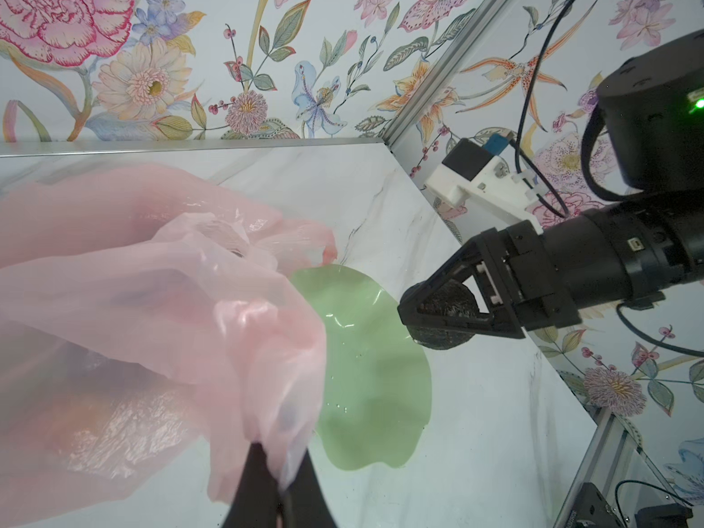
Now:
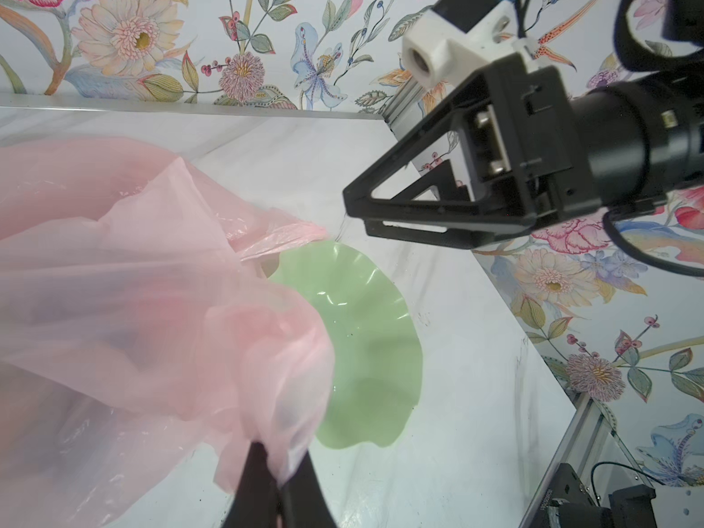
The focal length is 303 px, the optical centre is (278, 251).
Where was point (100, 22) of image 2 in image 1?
[117, 75]
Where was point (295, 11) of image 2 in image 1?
[294, 52]
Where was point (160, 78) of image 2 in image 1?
[171, 120]
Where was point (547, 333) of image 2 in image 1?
[561, 347]
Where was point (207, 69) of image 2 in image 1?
[214, 108]
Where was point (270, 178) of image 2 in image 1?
[275, 205]
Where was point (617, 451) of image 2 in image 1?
[645, 469]
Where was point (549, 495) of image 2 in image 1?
[573, 517]
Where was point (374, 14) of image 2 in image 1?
[369, 48]
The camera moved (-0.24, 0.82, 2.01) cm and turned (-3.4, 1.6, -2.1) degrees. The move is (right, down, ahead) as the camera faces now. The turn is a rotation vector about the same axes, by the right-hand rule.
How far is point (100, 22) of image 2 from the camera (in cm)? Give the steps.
Match in image 1: (117, 75)
Lens distortion: small, but non-square pixels can throw off triangulation
Depth ≈ 38.6 cm
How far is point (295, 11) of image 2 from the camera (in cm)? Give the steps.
Match in image 1: (294, 52)
Lens distortion: small, but non-square pixels can throw off triangulation
Depth ≈ 50.1 cm
